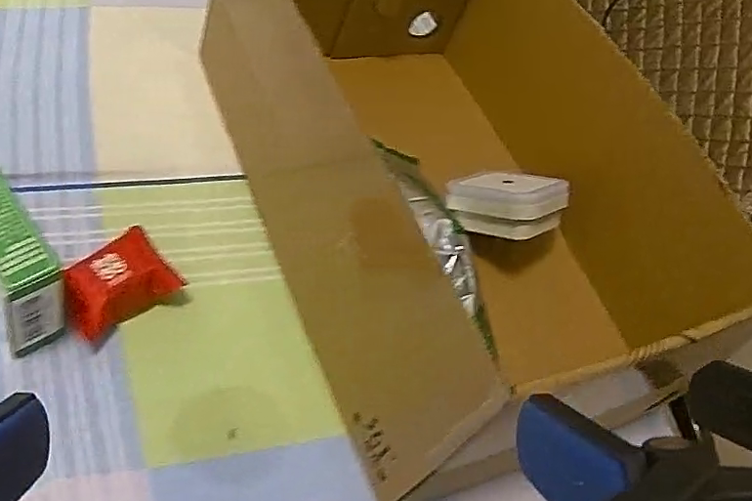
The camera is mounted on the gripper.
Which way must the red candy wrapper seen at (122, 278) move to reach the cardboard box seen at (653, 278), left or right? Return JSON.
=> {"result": "right"}
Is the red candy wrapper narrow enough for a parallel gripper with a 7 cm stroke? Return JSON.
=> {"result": true}
